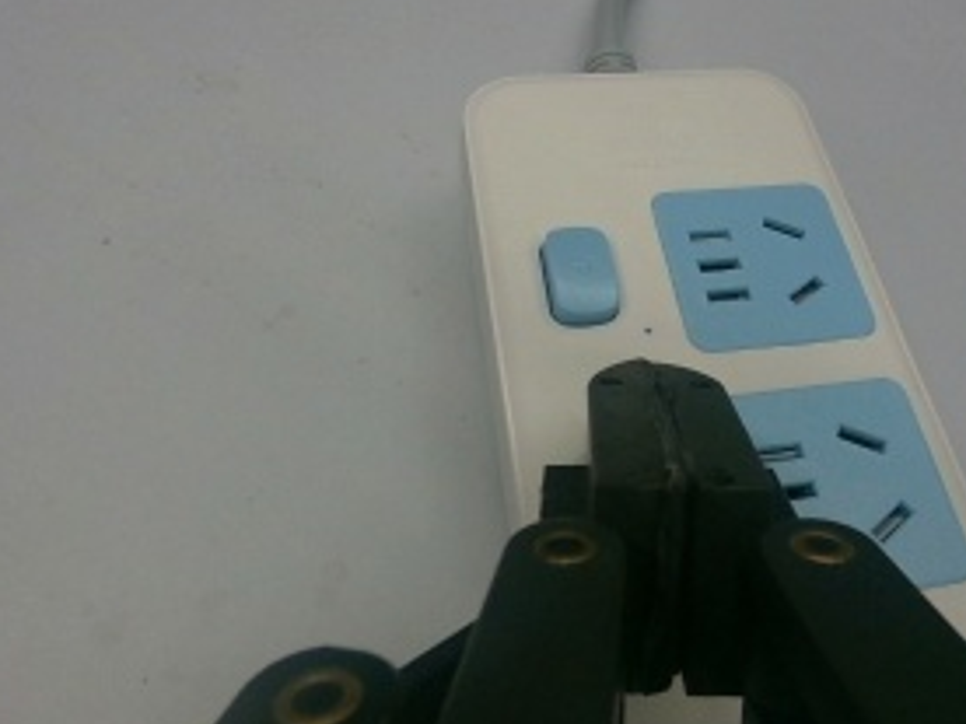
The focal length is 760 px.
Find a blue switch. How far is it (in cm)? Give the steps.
Pixel: (582, 285)
Opposite edges: (548, 282), (613, 269)
Span in the image = √((613 - 548)² + (282 - 269)²) = 66 px
Real span ≈ 1.1 cm
Distance = focal length · real span / span in the image = 760 · 1.1 / 66 = 12.7 cm
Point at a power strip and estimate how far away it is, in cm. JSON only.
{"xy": [673, 253], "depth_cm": 13.2}
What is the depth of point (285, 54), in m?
0.186
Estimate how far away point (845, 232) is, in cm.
14.1
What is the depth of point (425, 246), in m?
0.164
